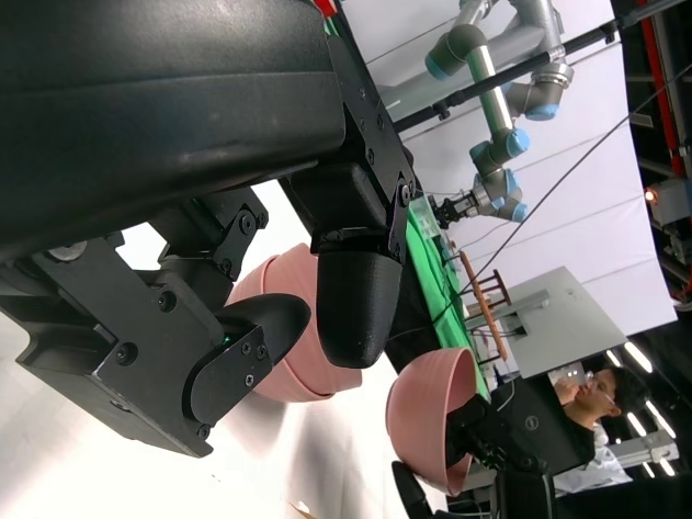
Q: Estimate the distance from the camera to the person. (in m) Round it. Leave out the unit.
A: 1.7
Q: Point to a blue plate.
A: blue plate not visible
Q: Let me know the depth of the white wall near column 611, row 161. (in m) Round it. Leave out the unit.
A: 2.4
